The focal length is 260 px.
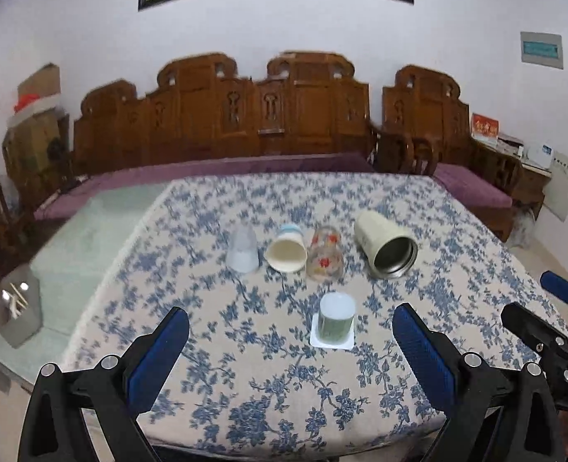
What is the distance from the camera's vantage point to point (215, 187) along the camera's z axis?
0.80 m

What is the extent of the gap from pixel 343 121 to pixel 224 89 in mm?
746

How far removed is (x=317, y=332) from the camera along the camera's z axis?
0.35 metres

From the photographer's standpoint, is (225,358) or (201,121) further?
(201,121)

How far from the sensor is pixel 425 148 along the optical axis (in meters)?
0.97

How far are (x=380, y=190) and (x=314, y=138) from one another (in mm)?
803

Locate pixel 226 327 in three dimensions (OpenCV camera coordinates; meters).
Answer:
(-0.087, 0.144, 0.357)

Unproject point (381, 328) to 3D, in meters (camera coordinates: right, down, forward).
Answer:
(0.148, 0.147, 0.346)

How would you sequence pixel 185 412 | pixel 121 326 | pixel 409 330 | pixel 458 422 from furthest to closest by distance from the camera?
1. pixel 121 326
2. pixel 185 412
3. pixel 409 330
4. pixel 458 422

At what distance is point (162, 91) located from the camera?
1.31 m

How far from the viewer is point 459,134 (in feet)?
4.51

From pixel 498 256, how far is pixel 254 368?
611mm

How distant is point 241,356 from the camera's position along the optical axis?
31.5 cm

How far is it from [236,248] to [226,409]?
27.2 centimetres

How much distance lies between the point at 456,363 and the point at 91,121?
211.7 cm

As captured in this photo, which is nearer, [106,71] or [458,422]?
[458,422]

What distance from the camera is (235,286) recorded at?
43.0cm

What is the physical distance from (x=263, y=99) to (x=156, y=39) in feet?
2.90

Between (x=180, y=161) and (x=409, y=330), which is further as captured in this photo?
(x=180, y=161)

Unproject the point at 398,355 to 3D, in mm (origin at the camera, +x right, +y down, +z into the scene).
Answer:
(160, 175, 300)

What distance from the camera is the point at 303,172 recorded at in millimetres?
1219

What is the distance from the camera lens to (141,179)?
1250 mm

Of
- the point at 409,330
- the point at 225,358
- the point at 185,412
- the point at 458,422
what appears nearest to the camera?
the point at 458,422
